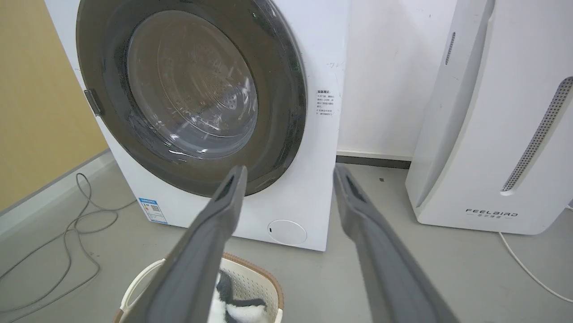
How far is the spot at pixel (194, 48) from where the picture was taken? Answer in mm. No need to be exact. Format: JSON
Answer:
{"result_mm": 430}
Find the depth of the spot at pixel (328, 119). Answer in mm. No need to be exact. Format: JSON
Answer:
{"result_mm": 412}
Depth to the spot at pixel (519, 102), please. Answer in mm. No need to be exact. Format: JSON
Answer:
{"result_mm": 449}
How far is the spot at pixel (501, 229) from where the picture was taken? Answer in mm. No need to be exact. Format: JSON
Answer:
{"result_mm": 661}
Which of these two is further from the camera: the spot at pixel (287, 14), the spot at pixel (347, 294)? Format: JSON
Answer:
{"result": "spot at pixel (347, 294)"}
